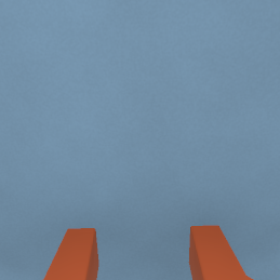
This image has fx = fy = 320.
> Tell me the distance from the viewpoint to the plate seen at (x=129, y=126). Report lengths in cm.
9.1 cm.
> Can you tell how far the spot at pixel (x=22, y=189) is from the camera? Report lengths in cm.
9.9 cm.
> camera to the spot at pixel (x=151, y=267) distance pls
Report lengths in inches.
4.3 in.
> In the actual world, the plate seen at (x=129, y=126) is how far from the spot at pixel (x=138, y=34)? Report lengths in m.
0.025 m.
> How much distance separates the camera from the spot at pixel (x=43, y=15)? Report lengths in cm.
8.1 cm.
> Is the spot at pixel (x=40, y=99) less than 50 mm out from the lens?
No.
